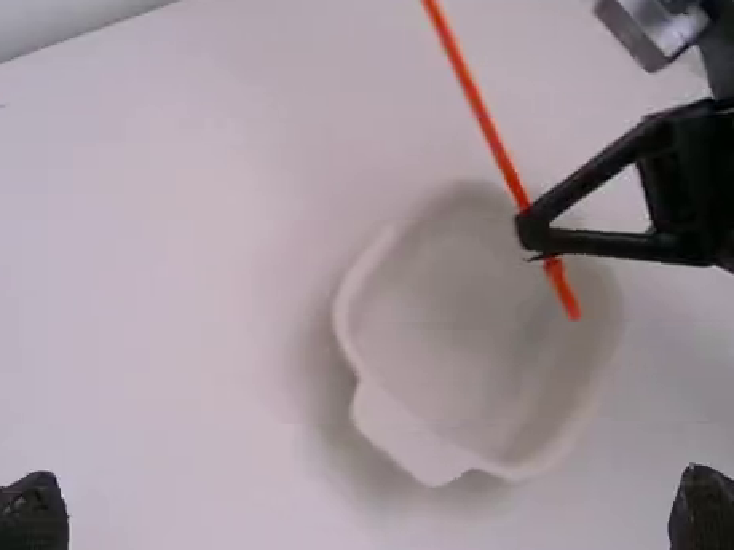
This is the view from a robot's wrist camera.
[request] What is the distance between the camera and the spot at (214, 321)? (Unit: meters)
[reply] 0.332 m
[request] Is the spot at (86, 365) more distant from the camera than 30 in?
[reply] No
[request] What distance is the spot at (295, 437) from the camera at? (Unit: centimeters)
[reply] 30.8 cm
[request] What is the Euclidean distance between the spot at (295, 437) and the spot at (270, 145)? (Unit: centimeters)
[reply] 21.3 cm
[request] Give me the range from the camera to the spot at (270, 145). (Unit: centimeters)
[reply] 43.2 cm
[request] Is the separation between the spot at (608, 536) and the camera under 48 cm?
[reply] Yes
